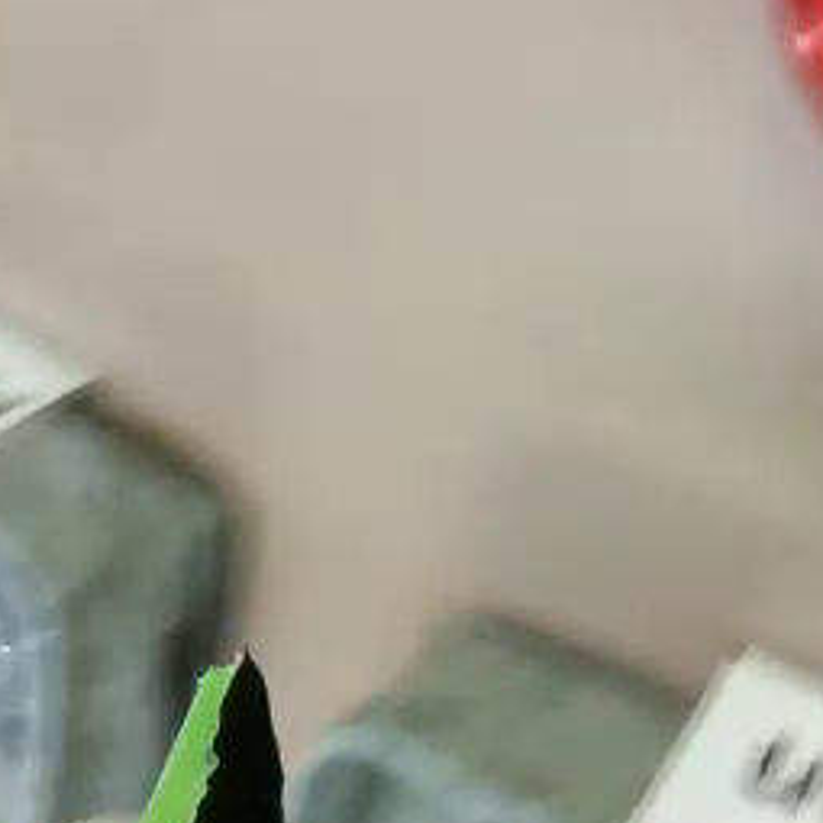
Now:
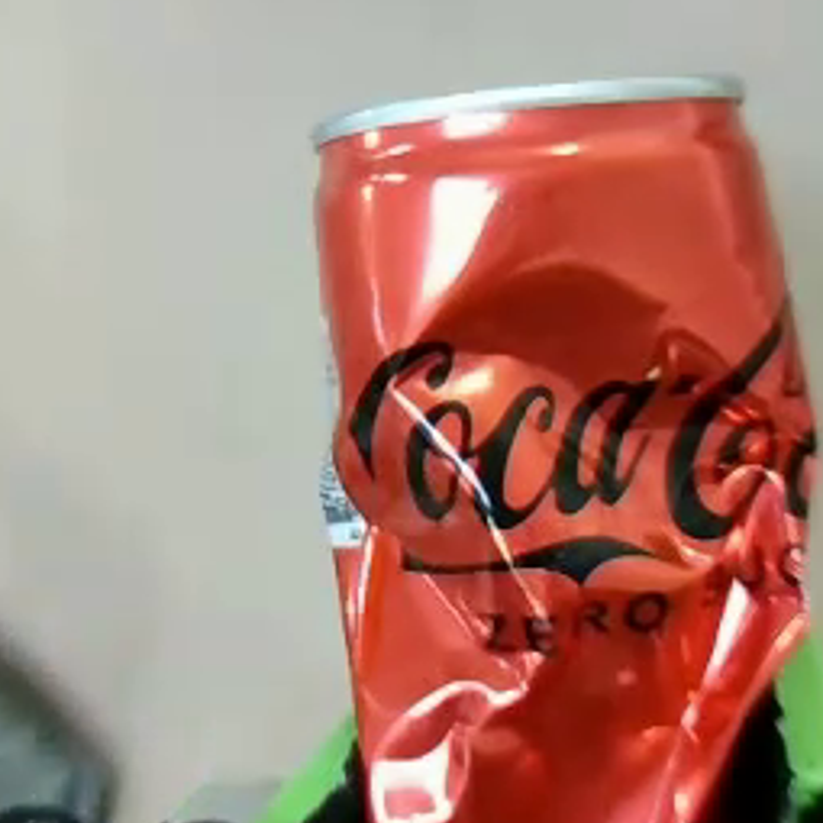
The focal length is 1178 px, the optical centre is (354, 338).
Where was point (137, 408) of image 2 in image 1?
[213, 182]
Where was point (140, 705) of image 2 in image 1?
[258, 440]
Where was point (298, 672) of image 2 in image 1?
[384, 377]
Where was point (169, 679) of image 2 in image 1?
[278, 411]
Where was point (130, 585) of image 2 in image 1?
[233, 336]
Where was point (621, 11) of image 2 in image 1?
out of view
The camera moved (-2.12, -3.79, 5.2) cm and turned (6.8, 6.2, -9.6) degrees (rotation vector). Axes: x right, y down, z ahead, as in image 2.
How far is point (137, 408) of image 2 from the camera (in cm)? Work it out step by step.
In image 1: (213, 182)
Lens distortion: small
Without the rotation = (213, 182) rotated by (-6.8, -6.2, 9.6) degrees = (101, 289)
Parallax in y = 289 − 408 = -119 px
Pixels from centre = 289 − 338 = -49 px
Depth = (focal length × move down − pixels from centre × move ahead) / parallax = (1178 × (-3.79) − (-49) × 5.2) / (-119) = (-4464.62 − (-254.8)) / (-119) = -4209.82 / (-119) = 35.4 cm
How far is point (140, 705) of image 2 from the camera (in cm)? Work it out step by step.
In image 1: (258, 440)
Lens distortion: too large to triangulate
Depth ≈ 34.2 cm
